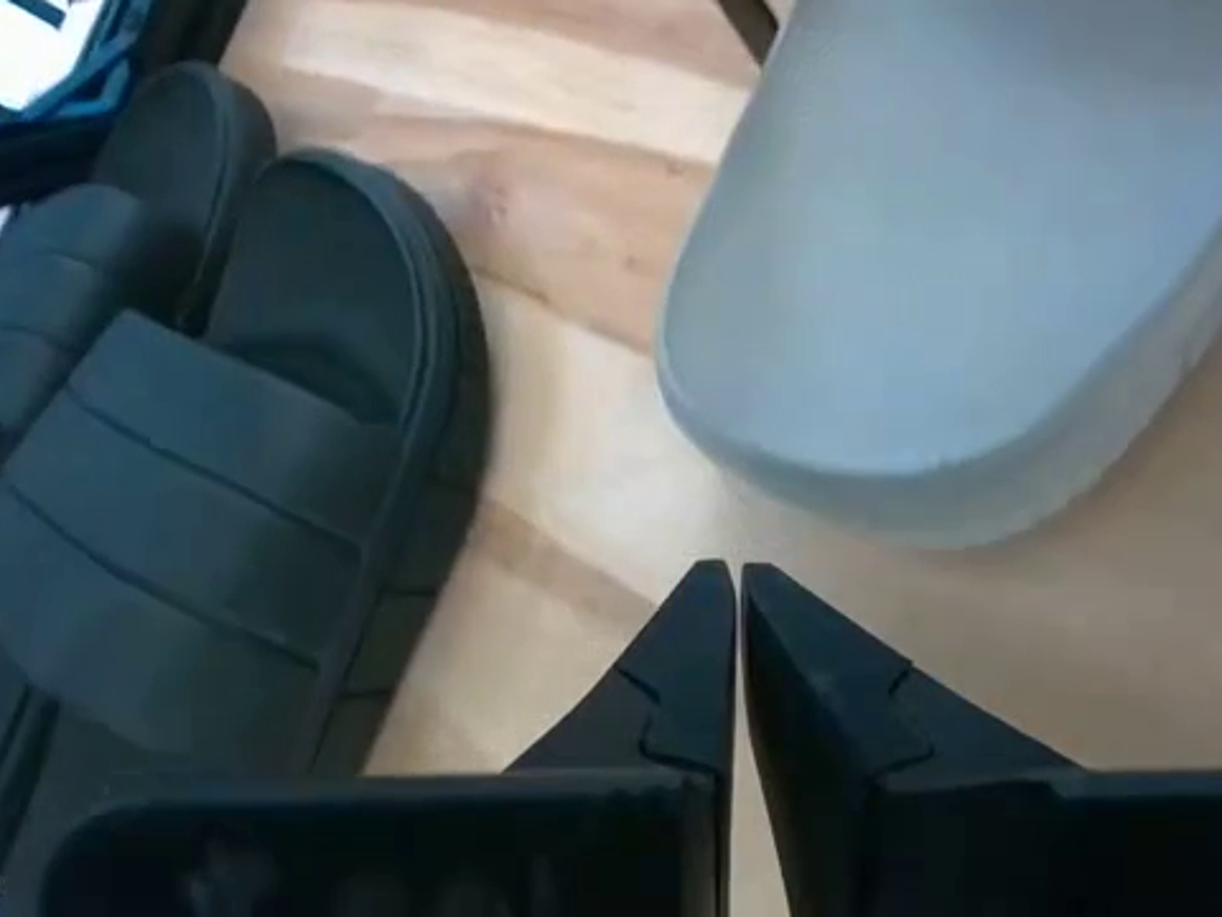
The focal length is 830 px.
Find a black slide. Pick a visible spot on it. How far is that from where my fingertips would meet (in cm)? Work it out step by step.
Where the fingertips would meet: pixel (755, 599), depth ≈ 10.9 cm
Black slide: pixel (202, 551), depth ≈ 16.4 cm
Ahead = object depth - fingertip depth = 16.4 - 10.9 = 5.5 cm
Right of the fingertips ≈ -10.5 cm
Down from the fingertips ≈ 0.0 cm
Straight-line distance = √(ahead² + right² + down²) = √(5.5² + (-10.5)² + 0.0²) = 11.9 cm
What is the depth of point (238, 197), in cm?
24.9
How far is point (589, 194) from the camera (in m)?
0.20
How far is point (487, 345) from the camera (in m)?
0.20
